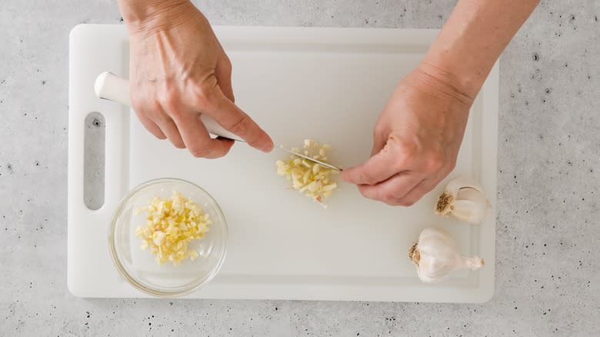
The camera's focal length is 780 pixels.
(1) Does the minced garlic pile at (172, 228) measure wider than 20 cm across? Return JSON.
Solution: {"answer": false}
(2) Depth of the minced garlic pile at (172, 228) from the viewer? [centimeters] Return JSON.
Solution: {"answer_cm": 72}
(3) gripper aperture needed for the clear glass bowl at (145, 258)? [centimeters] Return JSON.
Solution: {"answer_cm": 12}
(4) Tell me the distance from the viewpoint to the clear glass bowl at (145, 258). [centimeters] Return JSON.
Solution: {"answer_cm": 76}
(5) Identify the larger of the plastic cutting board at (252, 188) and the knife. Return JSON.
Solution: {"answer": "plastic cutting board"}
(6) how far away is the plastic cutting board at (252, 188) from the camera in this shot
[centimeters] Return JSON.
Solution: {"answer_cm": 76}
